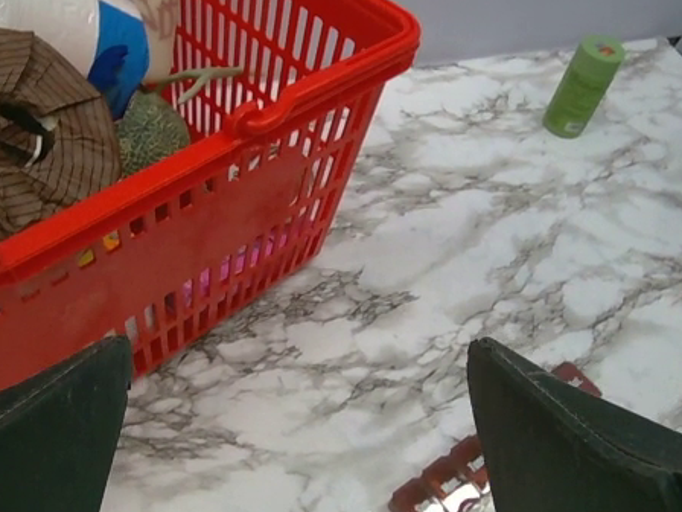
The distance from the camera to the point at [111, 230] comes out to 27.7 centimeters.
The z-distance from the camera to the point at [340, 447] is 45.4 centimeters.
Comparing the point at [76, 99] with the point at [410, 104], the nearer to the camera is the point at [76, 99].
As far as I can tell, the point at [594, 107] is 68.9 centimeters from the camera.
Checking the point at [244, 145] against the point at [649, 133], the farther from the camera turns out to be the point at [649, 133].
